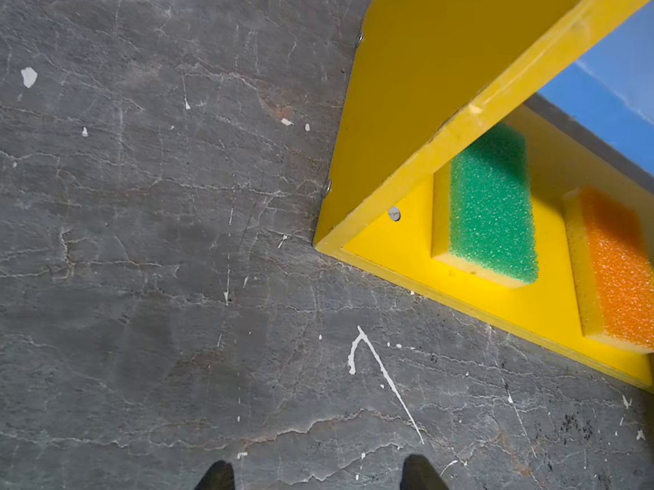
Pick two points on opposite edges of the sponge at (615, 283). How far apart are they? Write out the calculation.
Real size ≈ 11.9 cm
Edge pixels: (598, 190), (628, 350)
Size in pixels = √((628 − 598)² + (350 − 190)²) = 163 px
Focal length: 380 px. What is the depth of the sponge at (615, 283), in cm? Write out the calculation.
Depth = focal length × real size / size in pixels = 380 × 11.9 / 163 = 27.7 cm
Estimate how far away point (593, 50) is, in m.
0.107
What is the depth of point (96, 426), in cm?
15.2
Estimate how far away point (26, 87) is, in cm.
17.8
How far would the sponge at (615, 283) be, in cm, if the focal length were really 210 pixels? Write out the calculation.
Depth = focal length × real size / size in pixels = 210 × 11.9 / 163 = 15.3 cm
